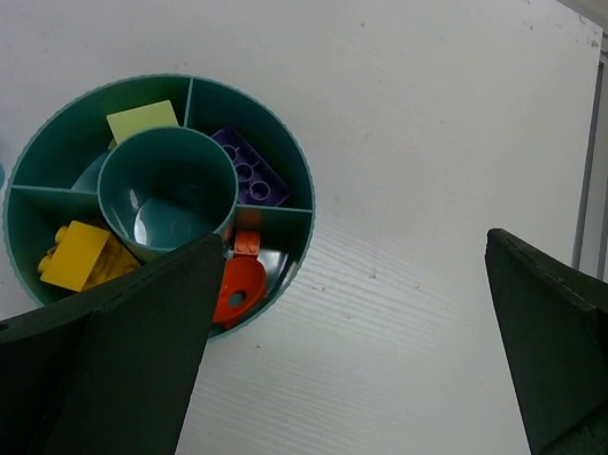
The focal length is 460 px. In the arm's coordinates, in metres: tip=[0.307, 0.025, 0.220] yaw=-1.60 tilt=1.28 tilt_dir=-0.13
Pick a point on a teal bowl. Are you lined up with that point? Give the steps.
Teal bowl: at (52, 191)
Spot straight below the gripper: (275, 310)
Offset right in the image: about -0.121 m
Offset up in the image: about 0.040 m
Image right, in the arm's axes = (cos(yaw), sin(yaw)) = (cos(-1.60), sin(-1.60)) = (-0.029, -1.000)
Image up, in the arm's axes = (-sin(yaw), cos(yaw)) = (1.000, -0.029)
Move = offset right * image right + offset up * image up = -0.121 * (-0.029, -1.000) + 0.040 * (1.000, -0.029) = (0.044, 0.120) m
Target = tip + move = (0.307, 0.025) + (0.044, 0.120) = (0.351, 0.145) m
Distance to move = sqrt(0.044^2 + 0.120^2) = 0.128 m
Lined up (within 0.02 m)? 0.128 >= 0.02, so no
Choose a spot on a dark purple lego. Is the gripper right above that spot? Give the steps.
Dark purple lego: at (261, 185)
Spot straight below the gripper: (275, 310)
Offset right in the image: about -0.020 m
Offset up in the image: about 0.072 m
Image right, in the arm's axes = (cos(yaw), sin(yaw)) = (cos(-1.60), sin(-1.60)) = (-0.029, -1.000)
Image up, in the arm's axes = (-sin(yaw), cos(yaw)) = (1.000, -0.029)
Move = offset right * image right + offset up * image up = -0.020 * (-0.029, -1.000) + 0.072 * (1.000, -0.029) = (0.073, 0.018) m
Target = tip + move = (0.307, 0.025) + (0.073, 0.018) = (0.380, 0.043) m
Distance to move = sqrt(0.073^2 + 0.018^2) = 0.075 m
Lined up (within 0.02 m)? 0.075 >= 0.02, so no
